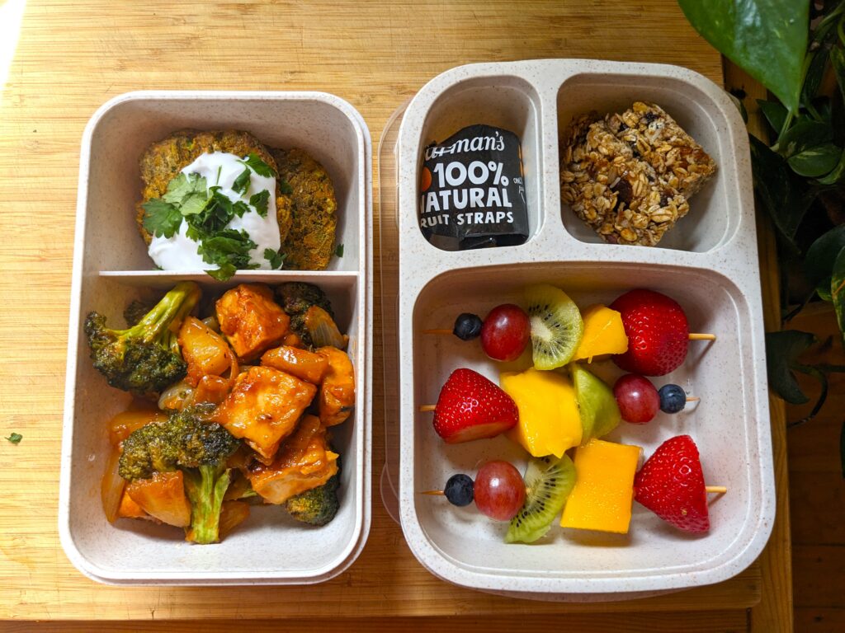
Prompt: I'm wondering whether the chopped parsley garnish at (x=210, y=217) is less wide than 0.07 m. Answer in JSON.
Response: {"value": true}

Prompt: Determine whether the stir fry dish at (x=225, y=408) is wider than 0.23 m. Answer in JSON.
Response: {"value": false}

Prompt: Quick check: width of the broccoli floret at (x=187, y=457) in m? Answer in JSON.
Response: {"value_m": 0.054}

